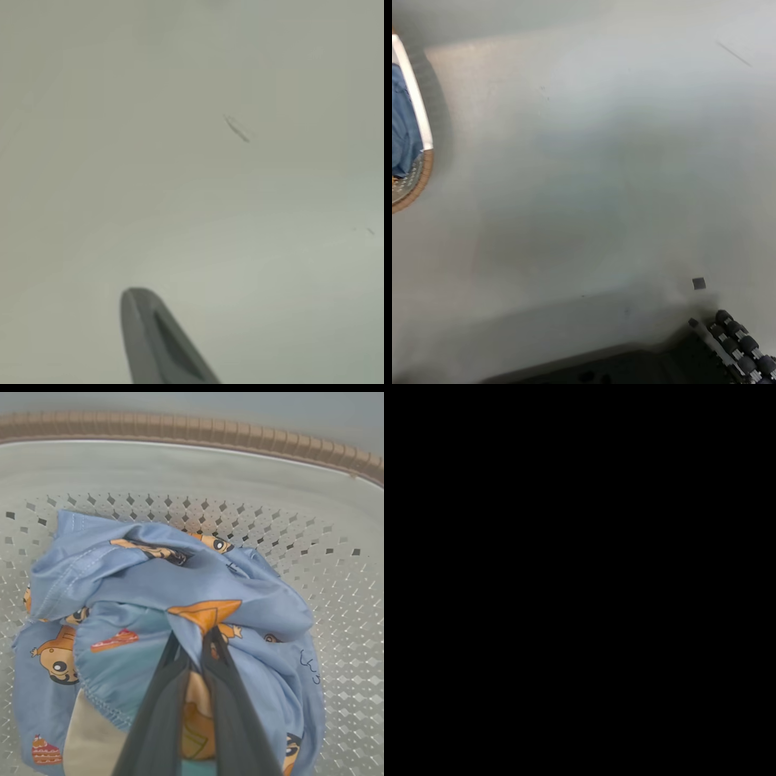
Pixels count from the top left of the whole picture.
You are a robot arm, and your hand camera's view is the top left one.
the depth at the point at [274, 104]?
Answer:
639 mm, roughly.
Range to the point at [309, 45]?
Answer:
Approximately 726 mm.
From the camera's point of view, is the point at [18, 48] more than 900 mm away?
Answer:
no
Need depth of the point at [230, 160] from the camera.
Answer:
The point at [230, 160] sits about 568 mm away.
